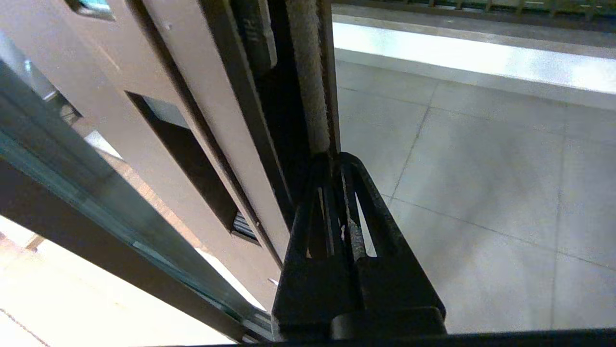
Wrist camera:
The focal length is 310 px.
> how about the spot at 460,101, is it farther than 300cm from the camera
No
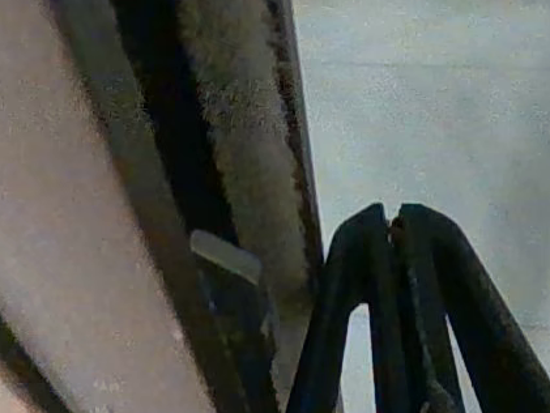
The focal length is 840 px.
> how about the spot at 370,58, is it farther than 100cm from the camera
Yes
